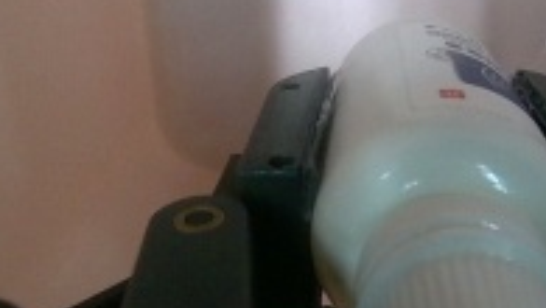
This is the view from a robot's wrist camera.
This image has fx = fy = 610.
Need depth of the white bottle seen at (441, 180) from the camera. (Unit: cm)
7 centimetres

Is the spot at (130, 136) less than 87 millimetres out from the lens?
No

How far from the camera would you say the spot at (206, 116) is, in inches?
7 inches

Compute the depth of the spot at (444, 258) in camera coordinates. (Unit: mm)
62 millimetres

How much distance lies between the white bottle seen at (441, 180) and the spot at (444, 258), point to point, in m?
0.01 metres

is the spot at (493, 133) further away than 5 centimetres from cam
Yes

